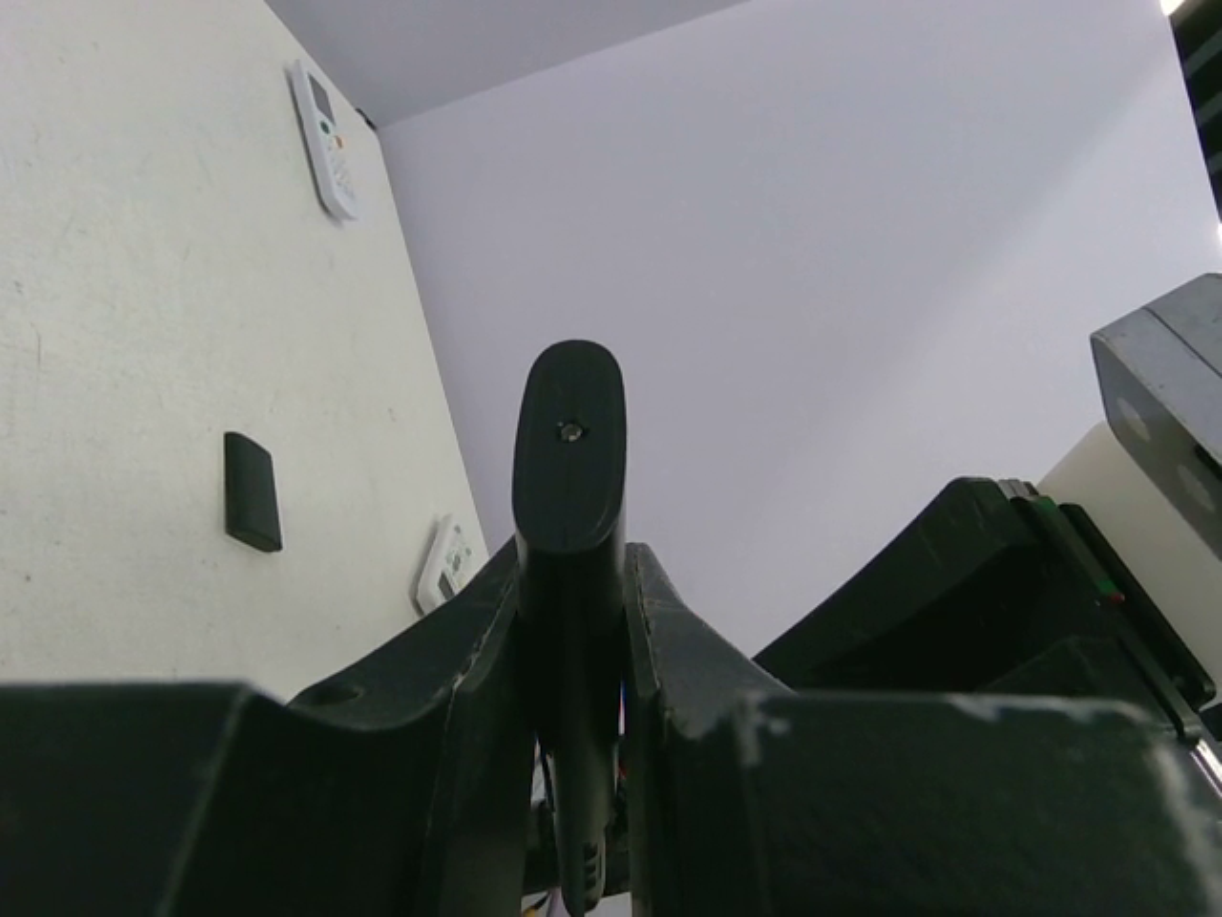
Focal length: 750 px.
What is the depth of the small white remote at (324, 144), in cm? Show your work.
Physical size ≈ 14.8 cm
Edges: (304, 62), (343, 218)
Apparent size = sqrt((343 - 304)^2 + (218 - 62)^2) = 161 px
Distance from the camera = focal length * physical size / apparent size = 750 * 14.8 / 161 = 68.9 cm
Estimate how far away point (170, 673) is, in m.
0.323
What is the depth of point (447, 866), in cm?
6.6
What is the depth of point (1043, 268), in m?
0.834
